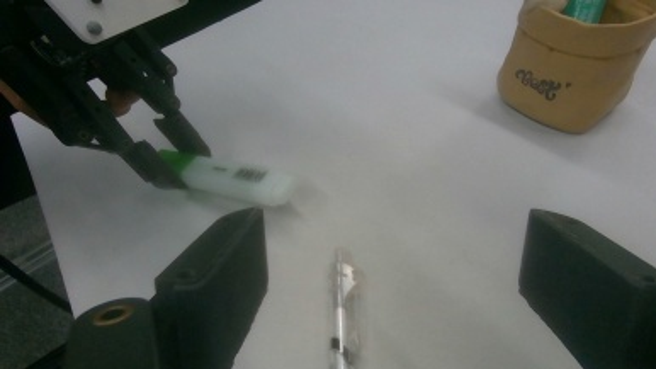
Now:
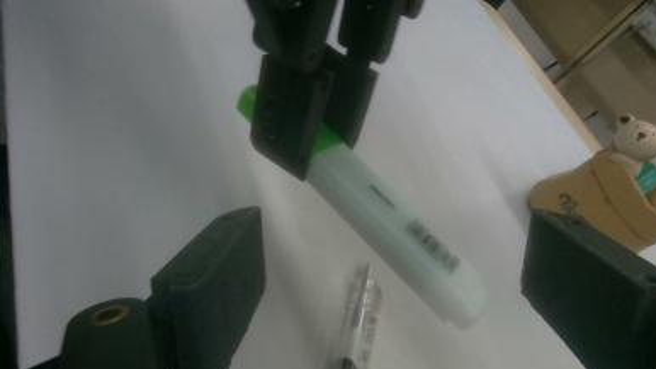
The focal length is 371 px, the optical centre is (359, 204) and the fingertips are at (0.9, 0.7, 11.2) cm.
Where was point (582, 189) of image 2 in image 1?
[527, 56]
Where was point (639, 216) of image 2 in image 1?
[589, 42]
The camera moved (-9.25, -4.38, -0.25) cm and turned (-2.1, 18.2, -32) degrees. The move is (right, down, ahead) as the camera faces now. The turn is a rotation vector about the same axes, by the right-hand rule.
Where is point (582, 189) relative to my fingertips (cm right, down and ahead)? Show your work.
Same point in image 1: (527, 56)
Lens distortion: small
Corrected for the turn = (527, 56) rotated by (2.1, -18.2, 32) degrees = (455, 129)
Shift in x = 455 - 582 = -127 px
Pixels from centre = 455 - 359 = 96 px
Depth = (focal length * move right - pixels from centre * move ahead) / shift = (371 * (-9.25) - 96 * (-0.25)) / (-127) = (-3431.75 - (-24)) / (-127) = -3407.75 / (-127) = 26.8 cm
Right of the camera = (x - centre x) * depth / focal length = (582 - 359) * 26.8 / 371 = 16.1 cm
Down from the camera = (y - centre y) * depth / focal length = (189 - 204) * 26.8 / 371 = -1.1 cm
From the fingertips = (right, down, depth) - fingertips = (16.1, -1.1, 26.8) - (0.9, 0.7, 11.2) = (15.2, -1.8, 15.6) cm
Would the fingertips close on that exact spot? no
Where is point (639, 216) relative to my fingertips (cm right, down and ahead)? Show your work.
Same point in image 1: (589, 42)
Lens distortion: small
Corrected for the turn = (589, 42) rotated by (2.1, -18.2, 32) degrees = (499, 149)
Shift in x = 499 - 639 = -140 px
Pixels from centre = 499 - 359 = 140 px
Depth = (focal length * move right - pixels from centre * move ahead) / shift = (371 * (-9.25) - 140 * (-0.25)) / (-140) = (-3431.75 - (-35)) / (-140) = -3396.75 / (-140) = 24.3 cm
Right of the camera ~ 18.6 cm
Down from the camera ~ 0.8 cm
From the fingertips = (right, down, depth) - fingertips = (18.6, 0.8, 24.3) - (0.9, 0.7, 11.2) = (17.7, 0.1, 13.1) cm
Would the fingertips close on that exact spot? no
